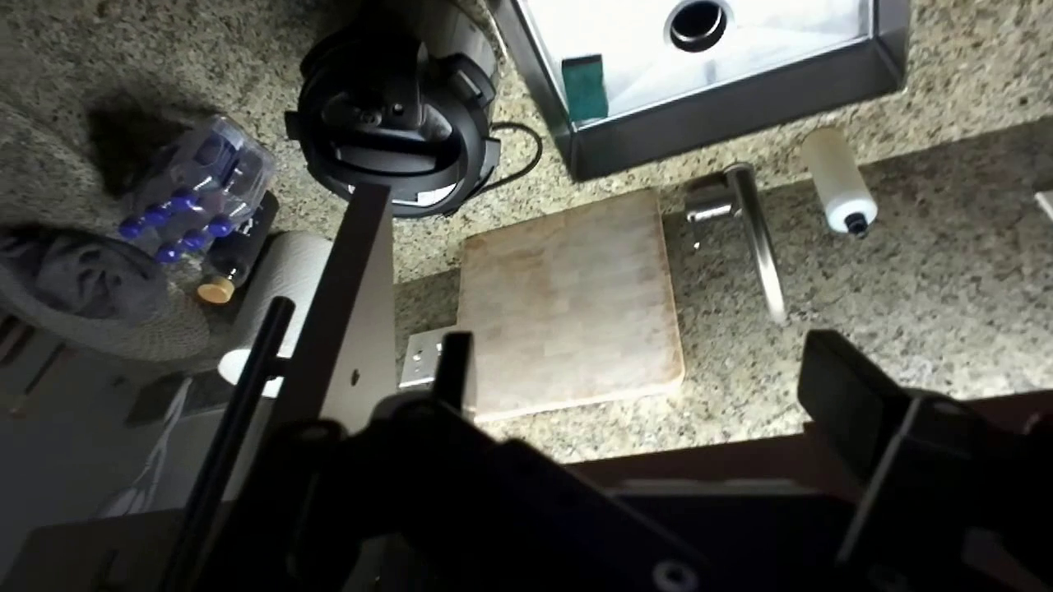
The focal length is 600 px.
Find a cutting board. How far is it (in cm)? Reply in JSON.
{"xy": [568, 304], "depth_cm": 99.8}
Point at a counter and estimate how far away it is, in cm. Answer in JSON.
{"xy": [971, 50], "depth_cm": 85.9}
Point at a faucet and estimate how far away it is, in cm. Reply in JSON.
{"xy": [758, 247], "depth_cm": 73.3}
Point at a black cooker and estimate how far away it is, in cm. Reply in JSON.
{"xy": [395, 123], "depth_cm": 66.9}
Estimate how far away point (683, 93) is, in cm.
110.9
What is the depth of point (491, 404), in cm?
94.6
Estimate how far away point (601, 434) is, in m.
0.890
